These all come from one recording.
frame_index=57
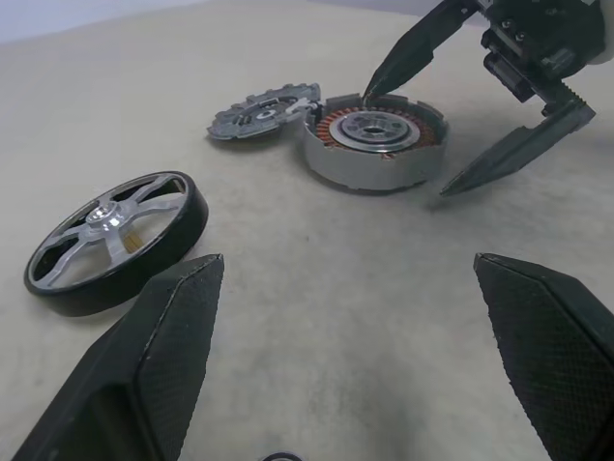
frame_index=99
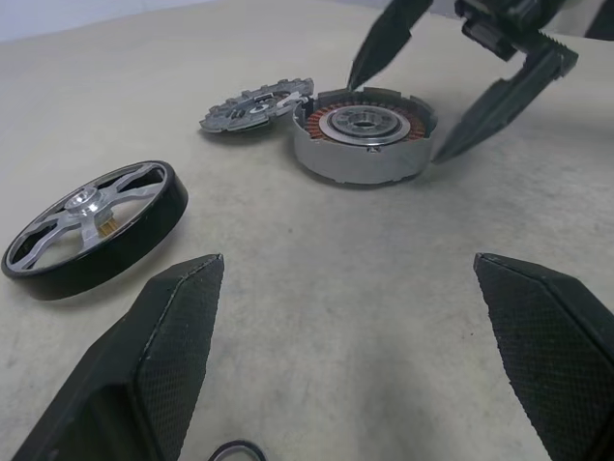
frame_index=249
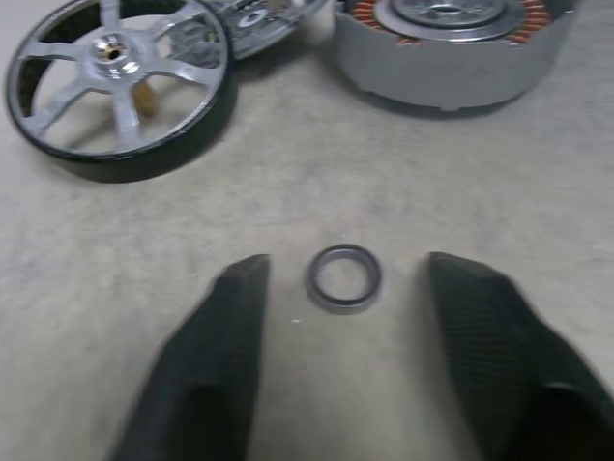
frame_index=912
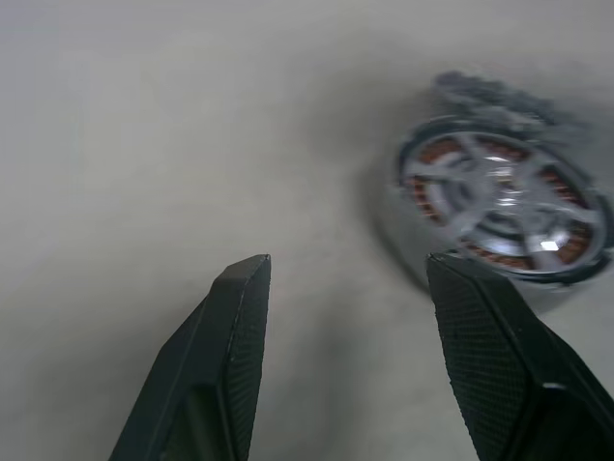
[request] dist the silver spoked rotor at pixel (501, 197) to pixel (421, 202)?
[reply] About 3.3 cm apart.
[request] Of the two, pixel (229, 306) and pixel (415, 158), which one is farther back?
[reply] Pixel (415, 158), it's more distant.
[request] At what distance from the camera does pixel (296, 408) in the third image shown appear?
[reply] It's about 8.9 cm away.
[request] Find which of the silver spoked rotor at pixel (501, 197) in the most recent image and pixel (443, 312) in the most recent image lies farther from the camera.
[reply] Farther: the silver spoked rotor at pixel (501, 197) in the most recent image
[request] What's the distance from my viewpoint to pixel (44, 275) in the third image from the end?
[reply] About 14.9 cm from the camera.
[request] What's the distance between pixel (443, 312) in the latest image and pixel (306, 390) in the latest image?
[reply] 4.7 cm
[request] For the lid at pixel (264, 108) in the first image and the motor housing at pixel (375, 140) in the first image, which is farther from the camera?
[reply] The lid is further away.
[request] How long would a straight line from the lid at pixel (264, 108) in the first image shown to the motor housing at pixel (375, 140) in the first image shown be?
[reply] About 9.6 cm, straight-line.
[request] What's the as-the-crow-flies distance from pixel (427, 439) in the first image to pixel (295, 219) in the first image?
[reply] Close to 12.1 cm.
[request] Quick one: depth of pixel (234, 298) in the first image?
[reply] Pixel (234, 298) in the first image sits about 16.5 cm away.
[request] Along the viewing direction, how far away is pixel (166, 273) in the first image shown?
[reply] 8.3 cm from the camera.
